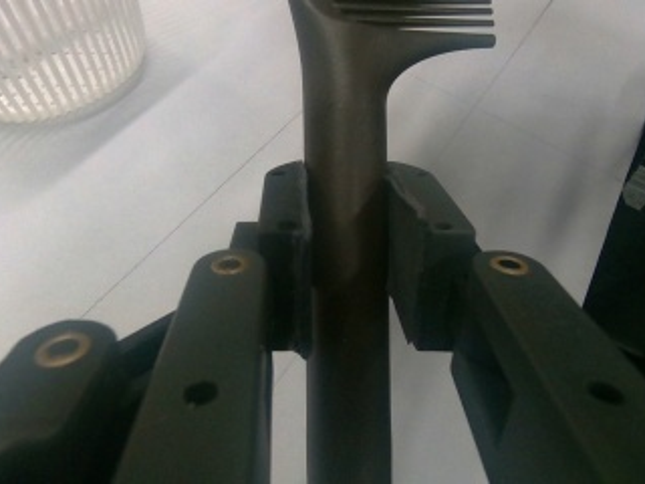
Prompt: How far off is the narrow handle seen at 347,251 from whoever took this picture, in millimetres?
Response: 104 mm or so.

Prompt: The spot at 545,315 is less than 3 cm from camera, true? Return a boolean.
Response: false

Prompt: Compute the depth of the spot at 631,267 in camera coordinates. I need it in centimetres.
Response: Somewhere near 25.5 cm.

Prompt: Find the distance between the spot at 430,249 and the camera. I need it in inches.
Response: The depth is 3.3 in.

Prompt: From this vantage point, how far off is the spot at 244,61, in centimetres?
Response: Estimated at 30.8 cm.

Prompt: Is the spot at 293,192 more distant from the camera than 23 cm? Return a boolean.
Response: false

